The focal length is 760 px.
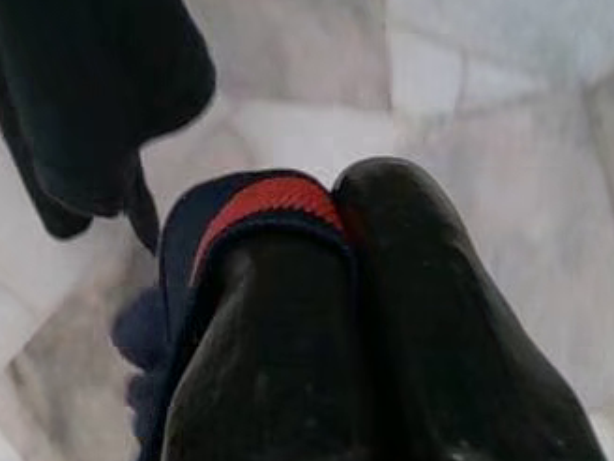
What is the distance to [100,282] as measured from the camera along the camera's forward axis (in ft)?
2.367

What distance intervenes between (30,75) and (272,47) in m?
0.564

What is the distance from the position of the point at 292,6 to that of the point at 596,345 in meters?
0.460

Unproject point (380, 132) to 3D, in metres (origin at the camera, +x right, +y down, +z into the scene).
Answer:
(0.073, -0.099, 0.785)

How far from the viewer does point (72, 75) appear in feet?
0.911

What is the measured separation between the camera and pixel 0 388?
0.681 m

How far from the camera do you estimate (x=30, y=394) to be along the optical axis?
681 millimetres

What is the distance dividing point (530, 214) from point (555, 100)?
0.430 feet

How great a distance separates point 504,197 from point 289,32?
284 mm

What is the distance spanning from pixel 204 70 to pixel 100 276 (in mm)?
432

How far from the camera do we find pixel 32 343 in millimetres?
698

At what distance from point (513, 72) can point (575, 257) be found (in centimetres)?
20.6

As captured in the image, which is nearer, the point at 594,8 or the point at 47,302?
the point at 47,302

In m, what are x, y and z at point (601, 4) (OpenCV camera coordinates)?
(0.310, -0.238, 0.849)

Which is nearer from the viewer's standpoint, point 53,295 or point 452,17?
point 53,295

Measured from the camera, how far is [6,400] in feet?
2.223

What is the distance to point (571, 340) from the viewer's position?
2.348 feet

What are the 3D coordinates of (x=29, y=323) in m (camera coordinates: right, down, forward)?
(-0.268, 0.090, 0.705)

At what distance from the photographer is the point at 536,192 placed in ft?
2.514

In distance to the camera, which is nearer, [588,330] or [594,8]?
[588,330]

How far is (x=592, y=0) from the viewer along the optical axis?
0.850m
